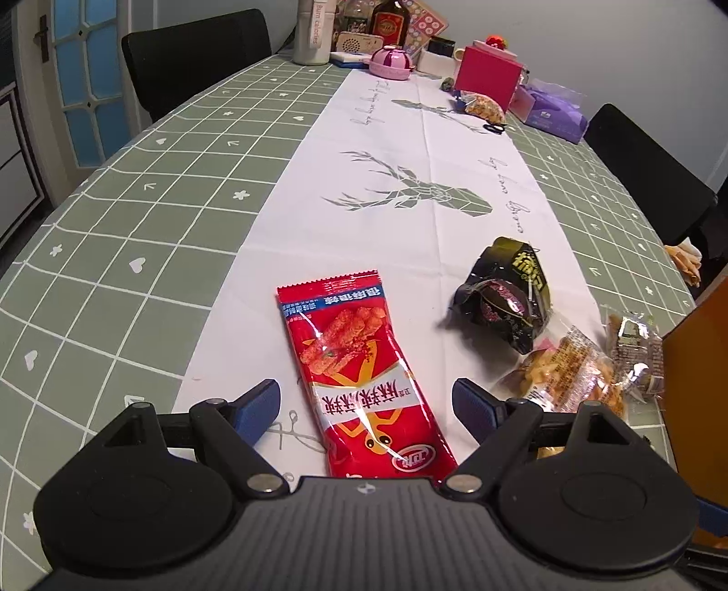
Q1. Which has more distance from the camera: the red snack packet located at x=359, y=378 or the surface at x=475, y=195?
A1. The surface at x=475, y=195

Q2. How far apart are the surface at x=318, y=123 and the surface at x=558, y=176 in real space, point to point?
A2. About 352 millimeters

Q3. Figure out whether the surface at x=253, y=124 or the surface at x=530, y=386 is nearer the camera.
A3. The surface at x=530, y=386

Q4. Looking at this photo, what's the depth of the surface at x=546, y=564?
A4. About 34 millimeters

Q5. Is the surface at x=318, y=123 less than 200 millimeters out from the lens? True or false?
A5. False

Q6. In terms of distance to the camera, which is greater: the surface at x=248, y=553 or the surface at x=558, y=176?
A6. The surface at x=558, y=176

